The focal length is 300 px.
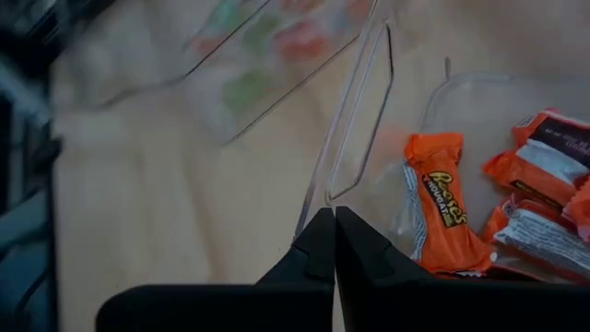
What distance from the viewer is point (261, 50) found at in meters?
0.278

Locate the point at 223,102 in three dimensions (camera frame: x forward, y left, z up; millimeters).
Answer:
(282, 69, 61)

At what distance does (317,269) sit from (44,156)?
46.5 centimetres

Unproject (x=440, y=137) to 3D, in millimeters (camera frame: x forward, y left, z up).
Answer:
(178, -85, 18)

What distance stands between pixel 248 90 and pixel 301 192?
0.363ft

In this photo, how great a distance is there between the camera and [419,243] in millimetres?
162

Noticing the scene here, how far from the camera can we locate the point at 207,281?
0.241 m

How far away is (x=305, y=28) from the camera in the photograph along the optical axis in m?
0.261

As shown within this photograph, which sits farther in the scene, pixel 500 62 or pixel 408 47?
pixel 408 47

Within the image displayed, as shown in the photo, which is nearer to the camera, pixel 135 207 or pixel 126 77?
pixel 135 207

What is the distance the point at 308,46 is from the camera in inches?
10.04

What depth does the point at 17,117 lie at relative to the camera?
41.3 centimetres

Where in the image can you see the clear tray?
(479, 92)

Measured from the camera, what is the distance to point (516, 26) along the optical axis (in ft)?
0.617

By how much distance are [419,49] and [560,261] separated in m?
0.152

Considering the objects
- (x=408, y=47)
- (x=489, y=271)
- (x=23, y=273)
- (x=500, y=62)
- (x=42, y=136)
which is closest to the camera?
(x=489, y=271)

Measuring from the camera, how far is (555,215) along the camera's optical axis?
5.55 inches

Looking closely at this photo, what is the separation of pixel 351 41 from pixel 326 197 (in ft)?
0.411
